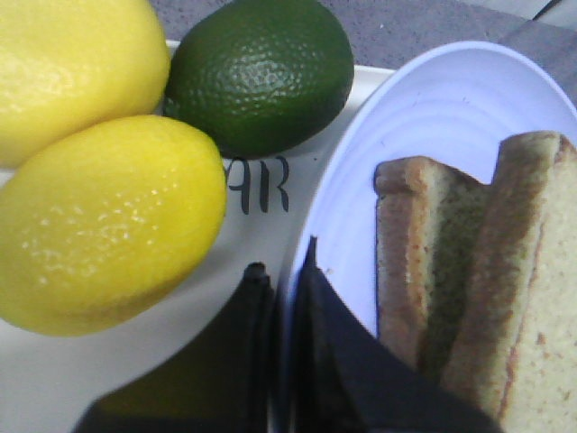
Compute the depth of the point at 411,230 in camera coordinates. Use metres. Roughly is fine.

0.17 metres

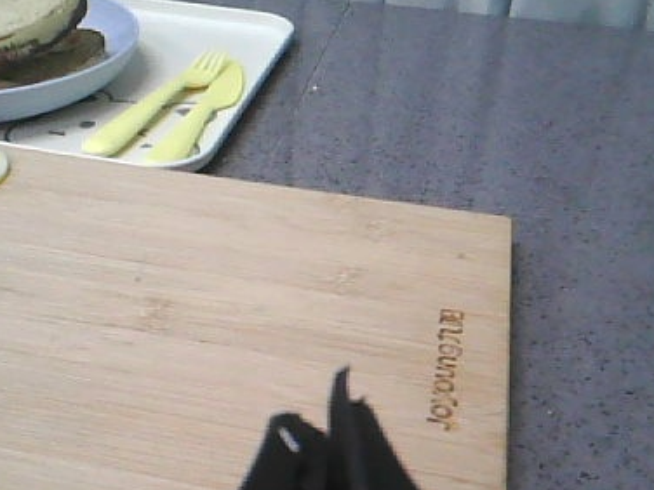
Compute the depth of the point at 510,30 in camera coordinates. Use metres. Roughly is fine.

0.72 metres

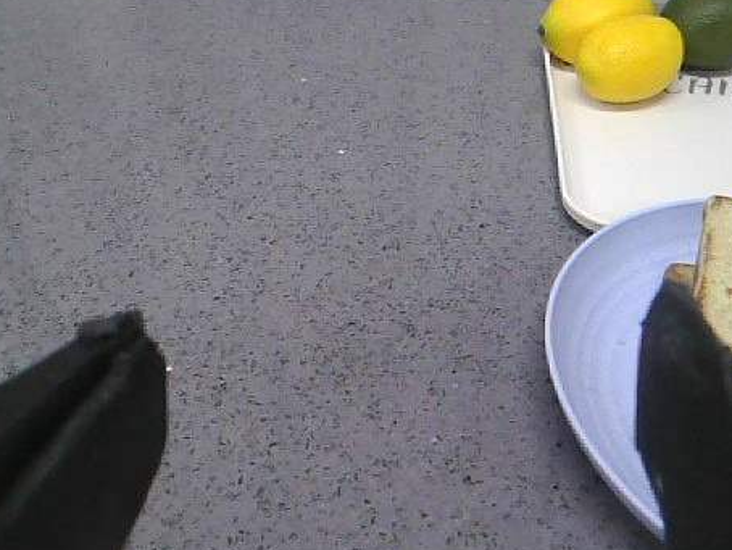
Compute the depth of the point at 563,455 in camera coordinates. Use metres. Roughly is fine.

0.32 metres

